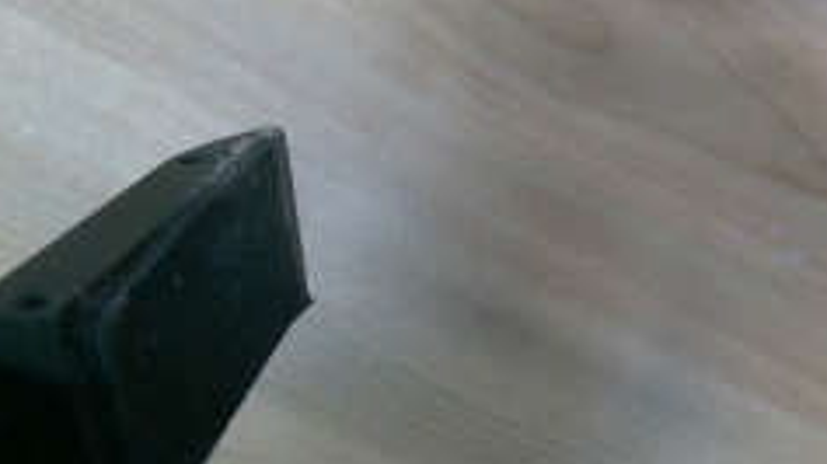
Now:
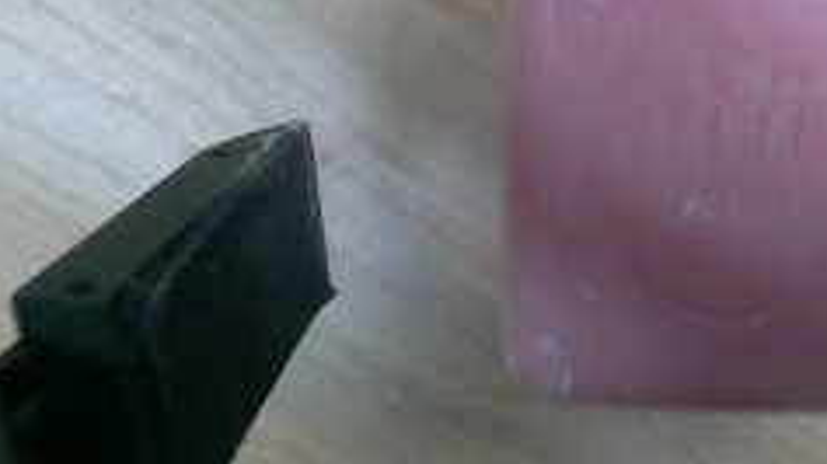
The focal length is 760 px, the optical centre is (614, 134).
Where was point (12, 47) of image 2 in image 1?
out of view
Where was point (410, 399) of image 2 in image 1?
[490, 58]
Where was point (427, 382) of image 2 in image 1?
[508, 36]
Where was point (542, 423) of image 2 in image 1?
[626, 81]
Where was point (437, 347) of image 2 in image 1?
out of view
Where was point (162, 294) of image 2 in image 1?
on the gripper
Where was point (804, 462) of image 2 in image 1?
out of view
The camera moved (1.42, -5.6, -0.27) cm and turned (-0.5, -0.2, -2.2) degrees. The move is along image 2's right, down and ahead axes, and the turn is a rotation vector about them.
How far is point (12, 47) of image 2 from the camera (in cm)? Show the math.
Same point in image 1: out of view, so can't triangulate
Estimated depth ≈ 10.3 cm
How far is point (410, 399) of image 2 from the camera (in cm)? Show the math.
Same point in image 1: (490, 58)
Lens distortion: small
With the camera's turn undone = (490, 58) rotated by (0.5, 0.2, 2.2) degrees = (496, 47)
Parallax in y = 47 − 399 = -352 px
Pixels from centre = 47 − 134 = -87 px
Depth = (focal length × move down − pixels from centre × move ahead) ÷ parallax = (760 × (-5.6) − (-87) × (-0.27)) ÷ (-352) = (-4256 − 23.49) ÷ (-352) = -4279.49 ÷ (-352) = 12.2 cm
